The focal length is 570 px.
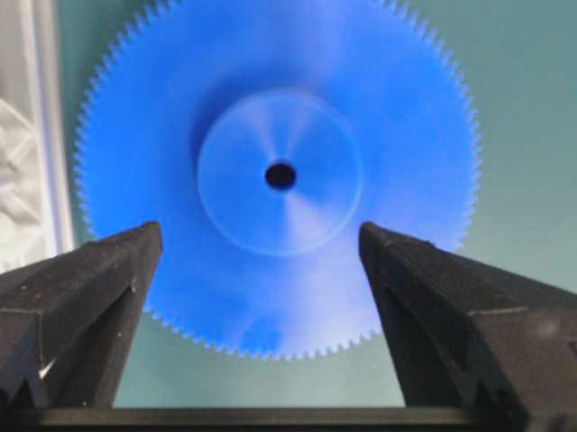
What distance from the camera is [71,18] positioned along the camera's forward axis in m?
0.218

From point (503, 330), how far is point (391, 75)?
144 millimetres

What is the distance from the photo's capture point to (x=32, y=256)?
21.4 centimetres

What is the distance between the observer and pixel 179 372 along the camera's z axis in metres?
0.245

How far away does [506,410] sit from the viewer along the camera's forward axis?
8.4 centimetres

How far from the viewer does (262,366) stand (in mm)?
246

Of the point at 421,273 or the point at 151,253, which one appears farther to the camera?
the point at 151,253

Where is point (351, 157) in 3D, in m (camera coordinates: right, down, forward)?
(0.027, -0.020, 0.214)

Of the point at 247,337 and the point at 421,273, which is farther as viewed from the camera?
the point at 247,337

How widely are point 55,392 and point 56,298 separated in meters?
0.033

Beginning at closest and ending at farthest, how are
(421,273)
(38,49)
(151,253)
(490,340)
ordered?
1. (490,340)
2. (421,273)
3. (151,253)
4. (38,49)

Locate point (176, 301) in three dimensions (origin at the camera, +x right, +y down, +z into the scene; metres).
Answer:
(-0.040, 0.035, 0.226)

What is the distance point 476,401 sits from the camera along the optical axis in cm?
9.4

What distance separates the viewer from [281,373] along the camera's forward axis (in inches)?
9.70

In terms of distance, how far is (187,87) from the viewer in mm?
213

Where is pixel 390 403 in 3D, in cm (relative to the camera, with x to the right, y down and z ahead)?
(4.9, 8.4, 25.1)

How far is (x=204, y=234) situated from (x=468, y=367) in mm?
139

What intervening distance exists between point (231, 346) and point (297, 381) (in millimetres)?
37

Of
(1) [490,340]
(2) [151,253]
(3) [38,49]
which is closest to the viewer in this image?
(1) [490,340]

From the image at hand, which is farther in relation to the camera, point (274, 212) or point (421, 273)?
point (274, 212)

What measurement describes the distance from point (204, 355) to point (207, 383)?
0.013m

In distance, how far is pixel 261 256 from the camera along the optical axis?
22.3cm

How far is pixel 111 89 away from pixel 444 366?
154 mm
